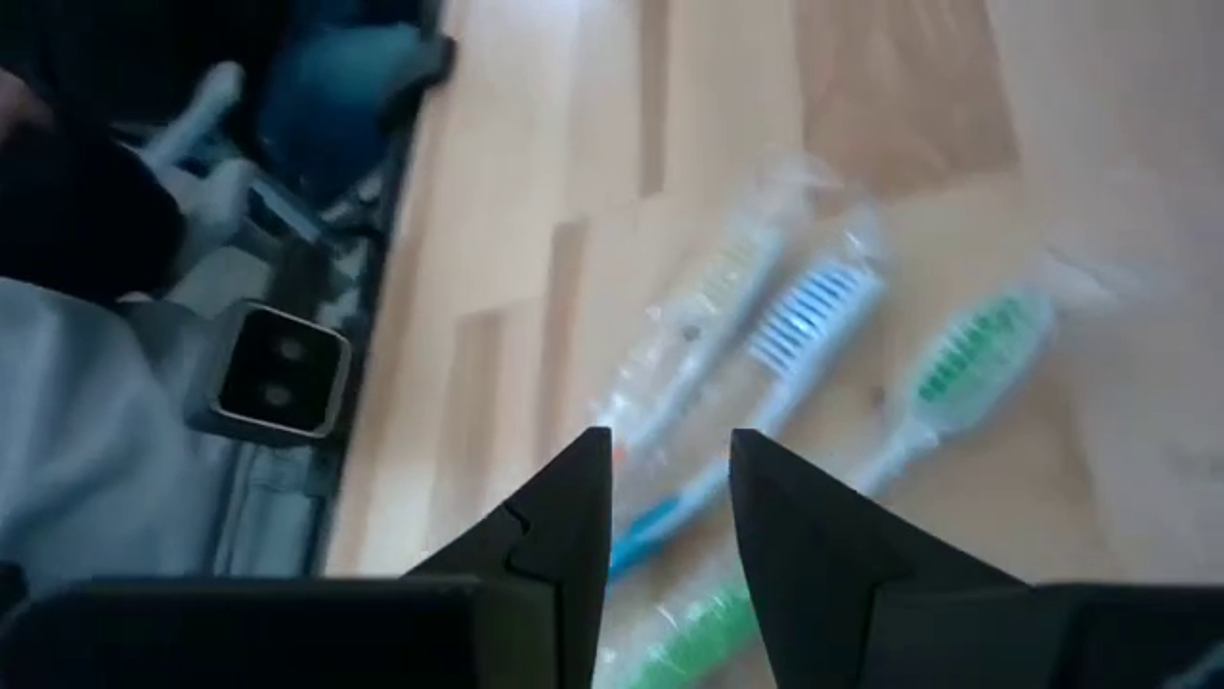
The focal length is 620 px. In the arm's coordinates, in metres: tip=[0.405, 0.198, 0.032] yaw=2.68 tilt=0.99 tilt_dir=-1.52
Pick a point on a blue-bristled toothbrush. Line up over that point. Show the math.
Blue-bristled toothbrush: at (817, 314)
Spot straight below the gripper: (769, 496)
Error right in the picture ≈ 0.019 m
Error up in the picture ≈ 0.038 m
Picture right, in the arm's axes = (cos(yaw), sin(yaw)) = (cos(2.68), sin(2.68)) = (-0.895, 0.445)
Picture up, in the arm's axes = (-sin(yaw), cos(yaw)) = (-0.445, -0.895)
Move = error right * picture right + error up * picture up = 0.019 * (-0.895, 0.445) + 0.038 * (-0.445, -0.895) = (-0.034, -0.026) m
Goal = tip + move = (0.405, 0.198) + (-0.034, -0.026) = (0.371, 0.172) m
Length of the move = sqrt((-0.034)^2 + (-0.026)^2) = 0.043 m
Lined up already (within 0.02 m)? 0.043 >= 0.02, so no
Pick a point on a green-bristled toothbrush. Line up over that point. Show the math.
Green-bristled toothbrush: at (976, 362)
Spot straight below the gripper: (769, 496)
Error right in the picture ≈ 0.047 m
Error up in the picture ≈ 0.018 m
Picture right, in the arm's axes = (cos(yaw), sin(yaw)) = (cos(2.68), sin(2.68)) = (-0.895, 0.445)
Picture up, in the arm's axes = (-sin(yaw), cos(yaw)) = (-0.445, -0.895)
Move = error right * picture right + error up * picture up = 0.047 * (-0.895, 0.445) + 0.018 * (-0.445, -0.895) = (-0.050, 0.005) m
Goal = tip + move = (0.405, 0.198) + (-0.050, 0.005) = (0.355, 0.203) m
Length of the move = sqrt((-0.050)^2 + 0.005^2) = 0.050 m
Lined up already (within 0.02 m)? 0.050 >= 0.02, so no
